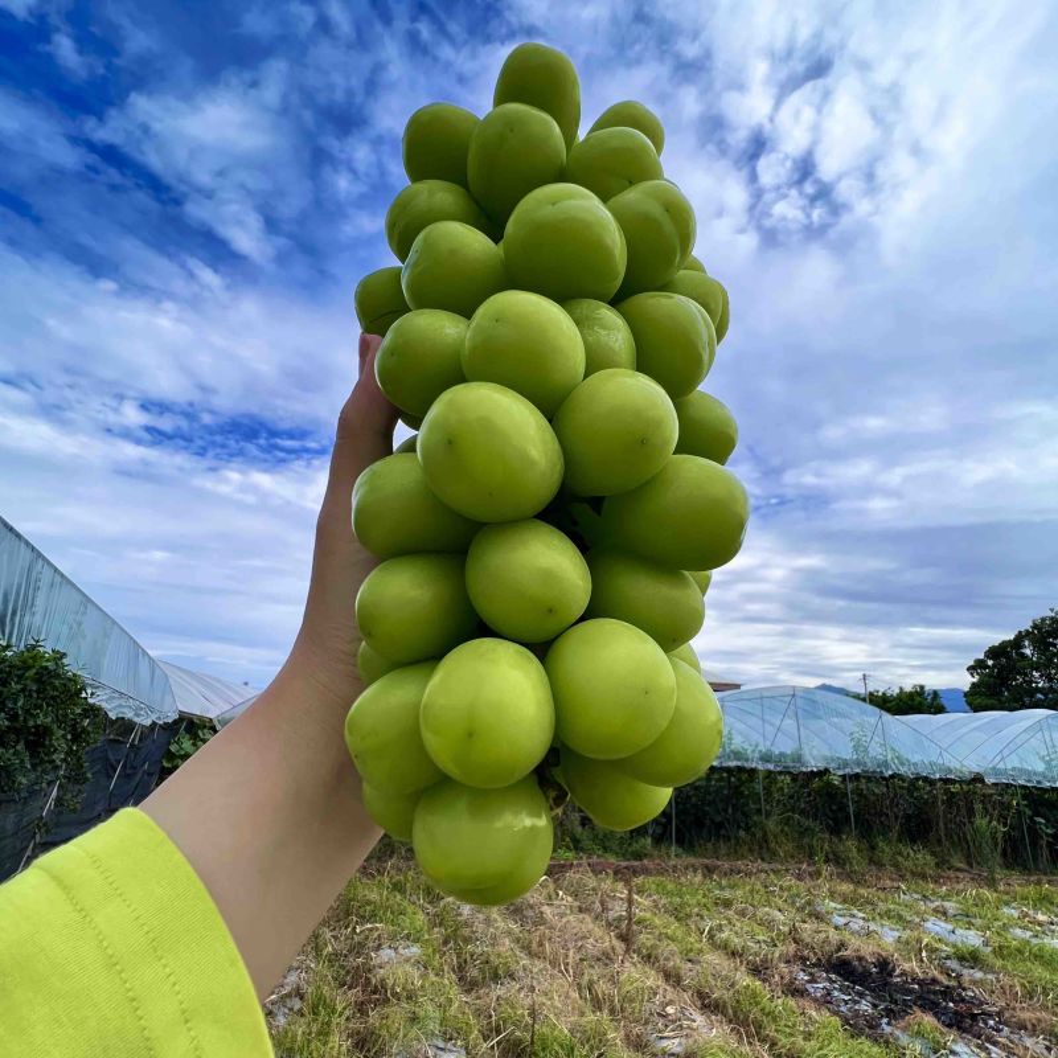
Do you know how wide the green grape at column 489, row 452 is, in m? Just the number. 0.028
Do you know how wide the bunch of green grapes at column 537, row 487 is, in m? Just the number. 0.090
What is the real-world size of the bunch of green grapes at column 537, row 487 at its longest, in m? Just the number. 0.197
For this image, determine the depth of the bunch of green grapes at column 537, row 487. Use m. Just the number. 0.235
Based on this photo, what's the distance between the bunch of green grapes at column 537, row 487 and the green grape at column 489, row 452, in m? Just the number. 0.014
